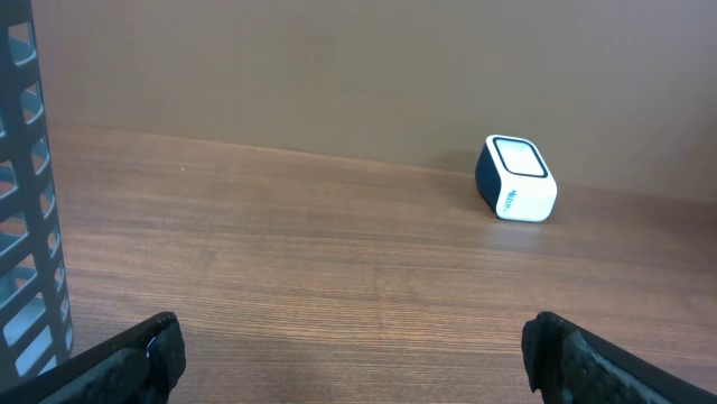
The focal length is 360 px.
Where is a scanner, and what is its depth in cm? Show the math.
Location: (518, 178)
Opposite edges: (475, 174), (555, 184)
Size in the image = sqrt((555 - 475)^2 + (184 - 174)^2) = 81 px
True size ≈ 11.5 cm
Distance = focal length * true size / size in the image = 360 * 11.5 / 81 = 51.1 cm
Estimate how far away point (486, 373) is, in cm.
29.6
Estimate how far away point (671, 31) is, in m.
0.558
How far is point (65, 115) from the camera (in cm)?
56.6
